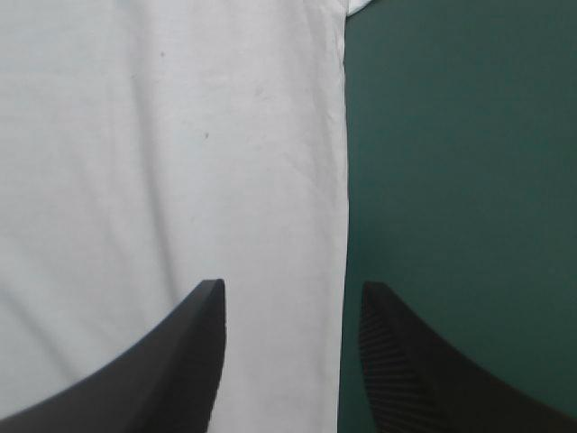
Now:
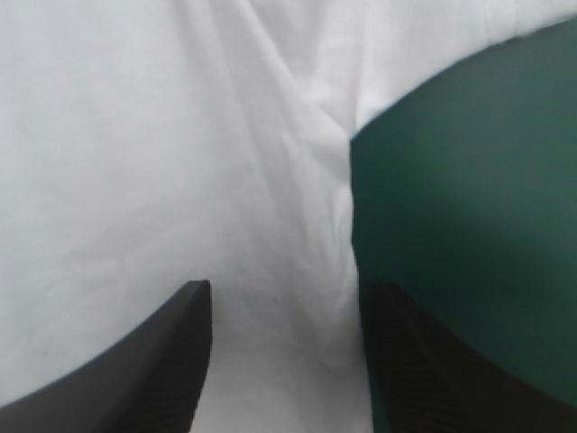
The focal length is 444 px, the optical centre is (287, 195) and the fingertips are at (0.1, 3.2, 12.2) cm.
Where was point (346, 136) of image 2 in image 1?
[343, 12]
